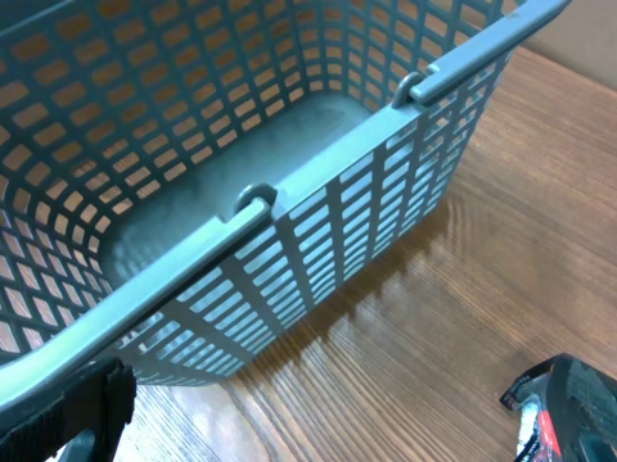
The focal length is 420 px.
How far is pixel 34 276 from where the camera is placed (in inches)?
12.70

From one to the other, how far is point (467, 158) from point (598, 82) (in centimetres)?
23.4

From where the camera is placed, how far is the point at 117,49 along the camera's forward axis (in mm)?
377

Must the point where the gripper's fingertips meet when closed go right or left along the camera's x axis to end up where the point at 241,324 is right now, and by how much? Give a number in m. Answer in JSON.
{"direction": "left", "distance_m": 0.054}

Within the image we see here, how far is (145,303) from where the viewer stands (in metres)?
0.17

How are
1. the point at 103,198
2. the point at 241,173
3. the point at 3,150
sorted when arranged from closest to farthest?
the point at 3,150, the point at 103,198, the point at 241,173

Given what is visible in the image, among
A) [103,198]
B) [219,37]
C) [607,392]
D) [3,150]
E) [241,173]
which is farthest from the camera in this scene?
[241,173]

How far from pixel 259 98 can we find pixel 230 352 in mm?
307

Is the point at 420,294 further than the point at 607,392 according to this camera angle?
Yes

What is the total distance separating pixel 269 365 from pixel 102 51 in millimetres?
326

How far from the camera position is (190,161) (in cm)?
49.9

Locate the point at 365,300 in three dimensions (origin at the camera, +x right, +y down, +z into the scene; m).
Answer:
(0.061, 0.075, 0.442)

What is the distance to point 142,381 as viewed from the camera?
0.27m

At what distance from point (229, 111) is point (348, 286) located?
0.24 meters

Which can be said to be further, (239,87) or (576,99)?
(576,99)

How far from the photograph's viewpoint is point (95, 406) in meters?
0.09

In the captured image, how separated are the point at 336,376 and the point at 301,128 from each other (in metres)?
0.30

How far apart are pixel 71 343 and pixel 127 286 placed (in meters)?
0.03

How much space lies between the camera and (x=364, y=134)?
201 mm

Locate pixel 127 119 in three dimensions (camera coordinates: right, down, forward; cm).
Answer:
(-17.7, -11.0, 42.4)

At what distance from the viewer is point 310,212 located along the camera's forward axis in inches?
9.49

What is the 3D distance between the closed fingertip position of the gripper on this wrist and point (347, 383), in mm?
332

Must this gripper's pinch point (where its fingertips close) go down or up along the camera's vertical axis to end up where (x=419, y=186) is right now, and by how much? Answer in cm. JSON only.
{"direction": "up", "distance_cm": 7.1}

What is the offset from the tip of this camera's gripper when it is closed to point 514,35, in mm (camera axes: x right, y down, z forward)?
(103, -138, 117)

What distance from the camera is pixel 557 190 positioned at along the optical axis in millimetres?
474

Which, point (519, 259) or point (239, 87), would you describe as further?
point (239, 87)

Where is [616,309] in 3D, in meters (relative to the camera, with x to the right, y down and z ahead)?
(0.313, 0.081, 0.398)
